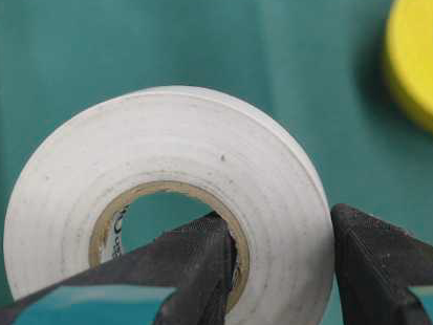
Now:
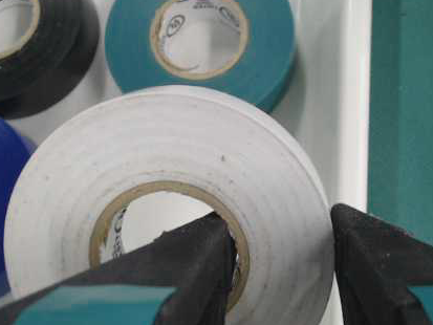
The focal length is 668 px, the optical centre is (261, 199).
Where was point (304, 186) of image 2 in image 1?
moved
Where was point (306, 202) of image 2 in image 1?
moved
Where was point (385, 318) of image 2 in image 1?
on the gripper
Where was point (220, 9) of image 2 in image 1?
out of view
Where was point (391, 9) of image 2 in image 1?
out of view
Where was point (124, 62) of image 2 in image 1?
out of view
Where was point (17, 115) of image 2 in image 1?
out of view
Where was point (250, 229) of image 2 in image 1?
moved
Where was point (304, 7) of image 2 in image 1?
out of view
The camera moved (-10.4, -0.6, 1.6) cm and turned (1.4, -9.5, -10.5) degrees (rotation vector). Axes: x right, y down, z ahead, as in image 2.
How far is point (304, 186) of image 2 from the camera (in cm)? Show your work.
Same point in image 1: it moved, so can't triangulate
Depth by eye ≈ 13.2 cm
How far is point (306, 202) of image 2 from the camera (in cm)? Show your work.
Same point in image 1: it moved, so can't triangulate
Depth by eye ≈ 13.2 cm
